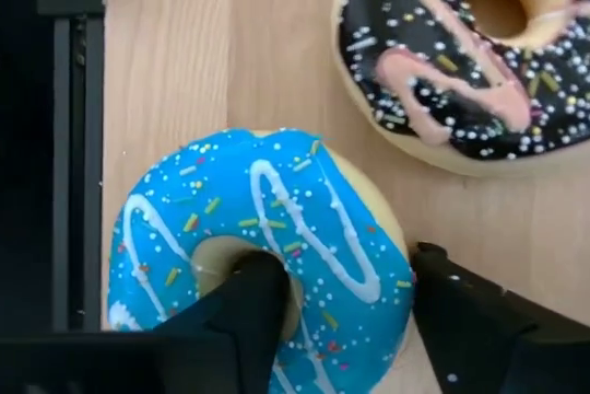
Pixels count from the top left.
* **the chocolate sprinkled donut at <497, 76> distance (gripper tips):** 63 mm
